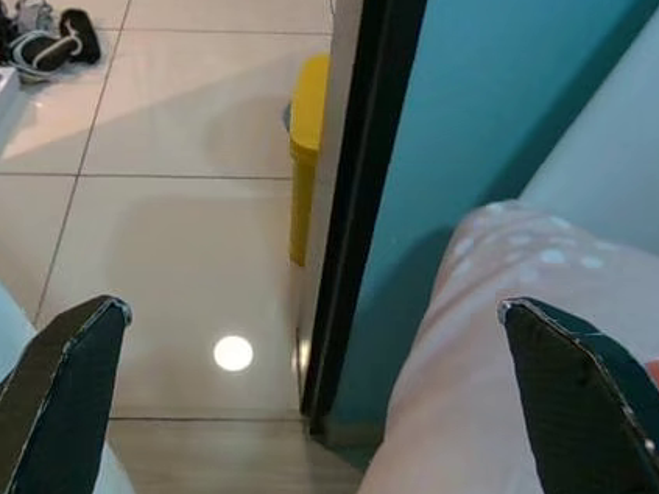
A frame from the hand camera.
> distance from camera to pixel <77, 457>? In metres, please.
0.083 m
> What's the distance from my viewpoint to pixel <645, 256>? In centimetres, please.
42.0 cm
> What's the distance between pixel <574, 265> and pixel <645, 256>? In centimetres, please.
5.3 cm
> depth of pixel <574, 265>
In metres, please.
0.404 m
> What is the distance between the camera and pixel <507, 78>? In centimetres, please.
47.4 cm
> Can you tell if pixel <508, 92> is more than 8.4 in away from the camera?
Yep
